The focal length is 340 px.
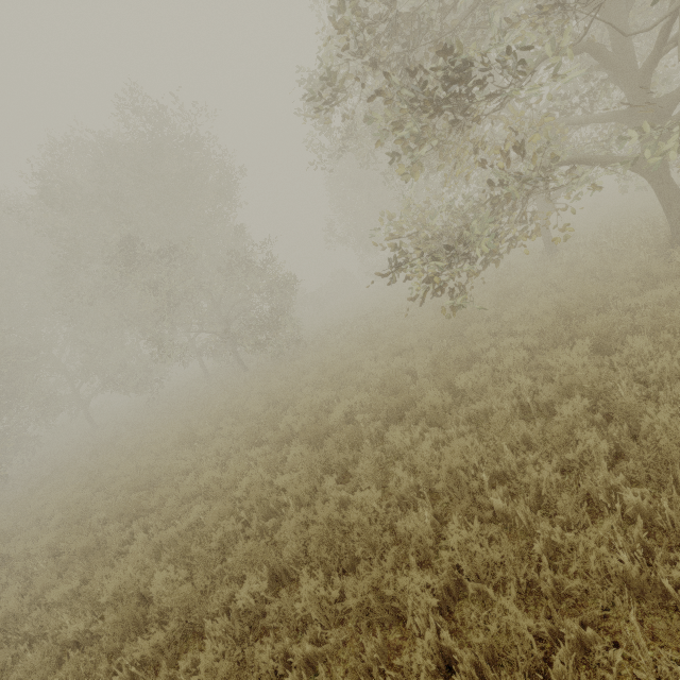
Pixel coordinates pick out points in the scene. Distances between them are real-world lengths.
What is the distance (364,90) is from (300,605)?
40.4ft

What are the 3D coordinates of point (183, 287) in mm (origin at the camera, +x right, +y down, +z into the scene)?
(-7447, -2499, 16156)

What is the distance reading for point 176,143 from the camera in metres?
16.3

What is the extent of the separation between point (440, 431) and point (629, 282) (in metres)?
6.41

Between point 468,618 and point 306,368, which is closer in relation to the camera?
point 468,618

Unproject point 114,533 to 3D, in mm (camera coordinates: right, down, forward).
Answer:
(-5043, 4331, 7594)

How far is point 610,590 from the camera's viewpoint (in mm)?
2789

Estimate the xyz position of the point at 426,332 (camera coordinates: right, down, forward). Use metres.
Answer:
(2.82, -0.26, 11.05)

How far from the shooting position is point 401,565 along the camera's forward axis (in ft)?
13.2

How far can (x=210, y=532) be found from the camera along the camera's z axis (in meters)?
5.68

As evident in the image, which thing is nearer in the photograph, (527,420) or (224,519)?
(527,420)

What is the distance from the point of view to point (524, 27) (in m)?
5.75

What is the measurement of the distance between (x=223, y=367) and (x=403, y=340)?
59.8 feet

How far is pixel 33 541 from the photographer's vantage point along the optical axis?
884 centimetres

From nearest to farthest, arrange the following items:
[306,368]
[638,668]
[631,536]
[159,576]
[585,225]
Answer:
[638,668]
[631,536]
[159,576]
[306,368]
[585,225]

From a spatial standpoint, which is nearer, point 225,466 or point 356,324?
point 225,466

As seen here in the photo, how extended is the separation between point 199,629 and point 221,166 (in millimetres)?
19905

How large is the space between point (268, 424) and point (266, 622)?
618 centimetres

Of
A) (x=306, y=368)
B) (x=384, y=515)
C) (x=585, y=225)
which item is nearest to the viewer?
(x=384, y=515)

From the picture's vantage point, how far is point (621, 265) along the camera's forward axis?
878 cm

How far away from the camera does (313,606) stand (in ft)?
11.9
